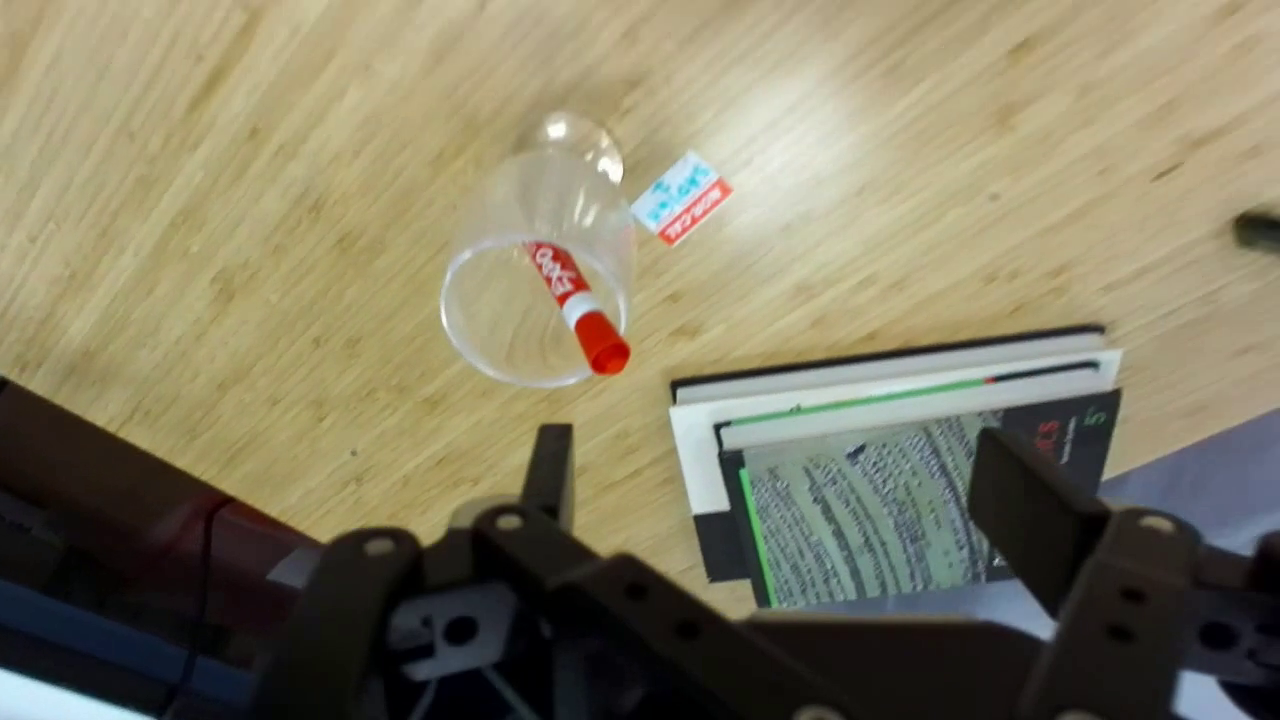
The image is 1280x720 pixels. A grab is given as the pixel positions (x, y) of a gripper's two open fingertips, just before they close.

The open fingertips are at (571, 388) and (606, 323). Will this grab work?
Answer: No

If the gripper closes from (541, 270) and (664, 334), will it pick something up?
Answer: Yes

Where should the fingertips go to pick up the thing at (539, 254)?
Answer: [[546, 419], [637, 284]]

